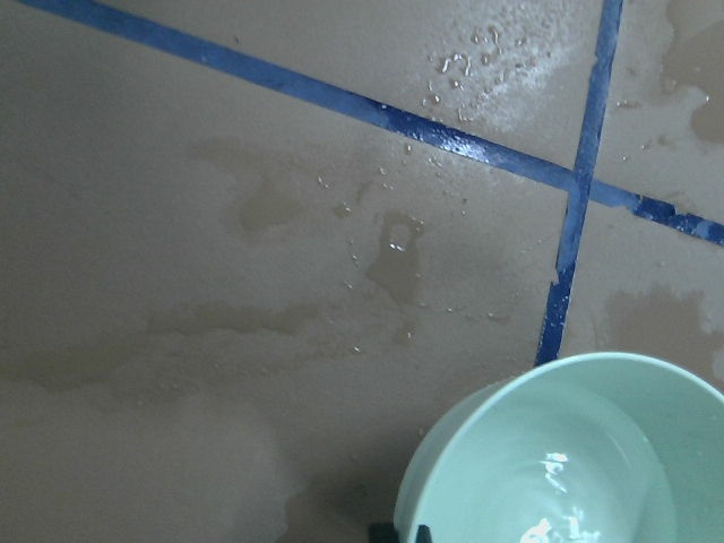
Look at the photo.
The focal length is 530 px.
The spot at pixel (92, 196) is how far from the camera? around 19 centimeters
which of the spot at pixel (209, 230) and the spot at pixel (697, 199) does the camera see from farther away the spot at pixel (697, 199)
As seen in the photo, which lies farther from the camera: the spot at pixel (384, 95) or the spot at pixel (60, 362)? the spot at pixel (384, 95)
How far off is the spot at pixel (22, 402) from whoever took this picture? around 18 centimeters
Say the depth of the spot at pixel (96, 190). around 19 centimeters
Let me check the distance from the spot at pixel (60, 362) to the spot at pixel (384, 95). around 16 centimeters
